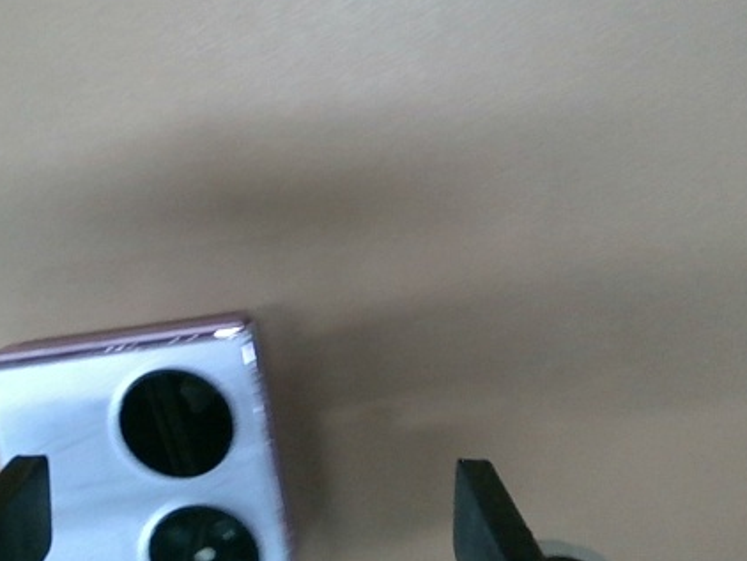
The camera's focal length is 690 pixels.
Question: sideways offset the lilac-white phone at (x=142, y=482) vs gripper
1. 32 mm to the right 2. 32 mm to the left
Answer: 2.

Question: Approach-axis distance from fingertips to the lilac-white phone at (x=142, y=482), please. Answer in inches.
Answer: 0.8 in

